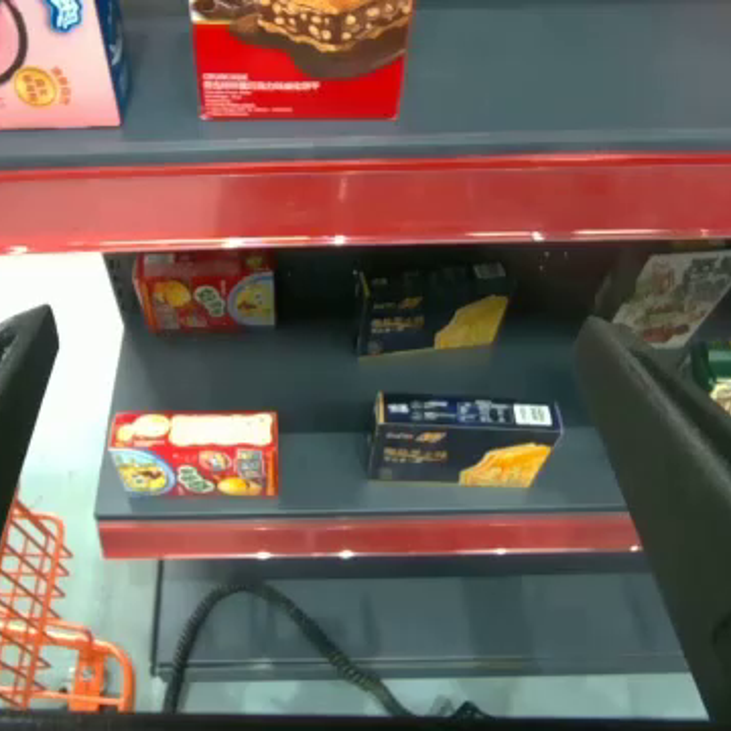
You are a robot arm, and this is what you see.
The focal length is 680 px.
- Range to the red-and-white box at pixel x=299, y=59, in centimeters? Tell me briefly.
- 28.6 centimetres, roughly.
- I need the length of the red wafer box at pixel x=187, y=455. (in centimeters) Tell me briefly.
- 14.2 centimetres, roughly.
